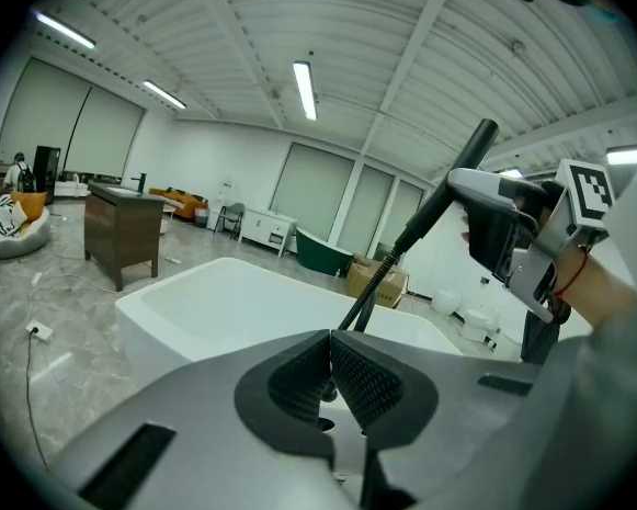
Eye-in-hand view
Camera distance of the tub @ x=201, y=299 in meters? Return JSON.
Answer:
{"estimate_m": 0.73}
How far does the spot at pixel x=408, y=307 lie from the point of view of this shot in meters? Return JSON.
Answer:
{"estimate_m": 2.86}
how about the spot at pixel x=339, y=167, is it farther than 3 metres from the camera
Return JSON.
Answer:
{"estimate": true}
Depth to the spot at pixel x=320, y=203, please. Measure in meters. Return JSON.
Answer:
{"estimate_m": 3.85}
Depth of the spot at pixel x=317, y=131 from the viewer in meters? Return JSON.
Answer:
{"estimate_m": 3.25}
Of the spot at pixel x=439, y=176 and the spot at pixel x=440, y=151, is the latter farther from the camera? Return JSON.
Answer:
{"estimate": false}
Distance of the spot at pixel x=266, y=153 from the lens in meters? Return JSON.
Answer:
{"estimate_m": 3.64}
